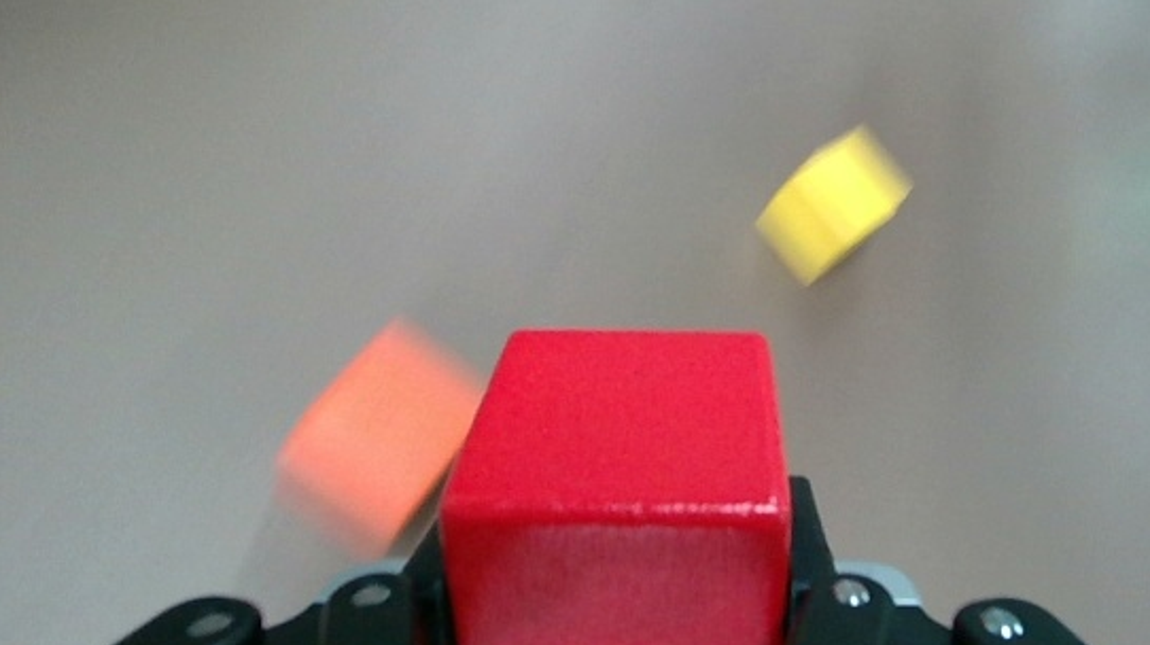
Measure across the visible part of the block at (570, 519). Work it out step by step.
True size ≈ 4.7 cm
Endpoints: (442, 519), (790, 519)
Size in the image = 790 - 442 = 348 px
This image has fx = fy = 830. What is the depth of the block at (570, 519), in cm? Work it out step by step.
Distance = focal length * true size / size in the image = 830 * 4.7 / 348 = 11.2 cm
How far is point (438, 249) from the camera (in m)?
0.39
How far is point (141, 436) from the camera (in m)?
0.30
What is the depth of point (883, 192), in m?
0.46
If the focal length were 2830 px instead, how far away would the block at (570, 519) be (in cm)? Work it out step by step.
Distance = focal length * true size / size in the image = 2830 * 4.7 / 348 = 38.2 cm
